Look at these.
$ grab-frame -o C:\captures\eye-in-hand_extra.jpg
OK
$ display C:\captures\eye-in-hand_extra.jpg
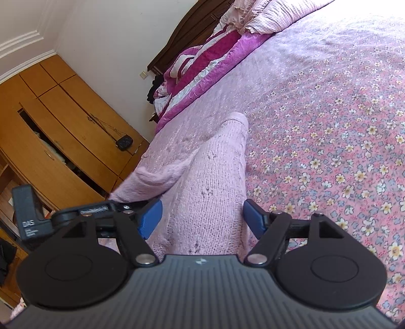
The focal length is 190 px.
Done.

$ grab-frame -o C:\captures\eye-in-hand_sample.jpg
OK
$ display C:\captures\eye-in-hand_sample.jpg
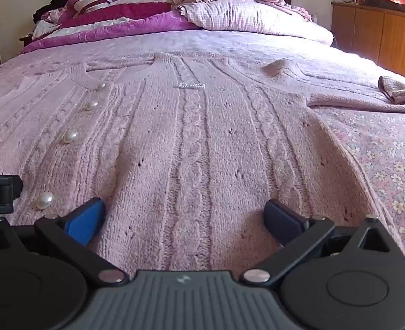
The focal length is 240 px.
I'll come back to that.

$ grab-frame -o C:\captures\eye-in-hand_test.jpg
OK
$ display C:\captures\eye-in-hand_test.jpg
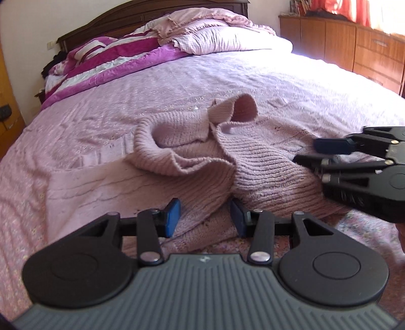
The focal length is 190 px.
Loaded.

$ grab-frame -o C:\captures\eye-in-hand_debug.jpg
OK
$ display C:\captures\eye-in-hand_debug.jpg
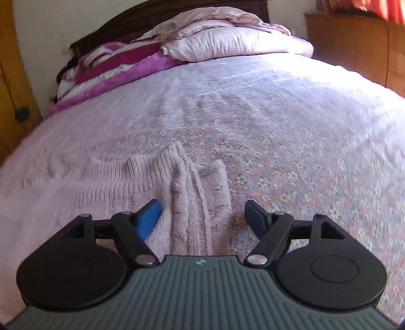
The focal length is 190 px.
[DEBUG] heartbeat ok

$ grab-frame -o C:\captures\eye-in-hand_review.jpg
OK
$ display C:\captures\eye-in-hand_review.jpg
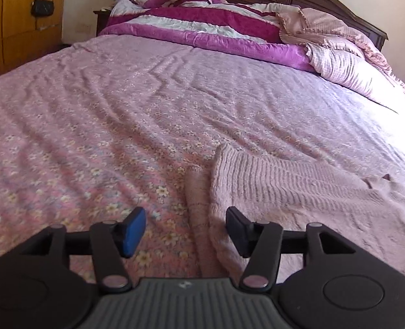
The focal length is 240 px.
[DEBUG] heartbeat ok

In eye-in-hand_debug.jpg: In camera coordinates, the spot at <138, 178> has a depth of 0.20m.
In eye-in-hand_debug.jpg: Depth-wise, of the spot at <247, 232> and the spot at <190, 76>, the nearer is the spot at <247, 232>.
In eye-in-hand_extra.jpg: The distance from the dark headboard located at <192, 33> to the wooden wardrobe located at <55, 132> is 1.92m.
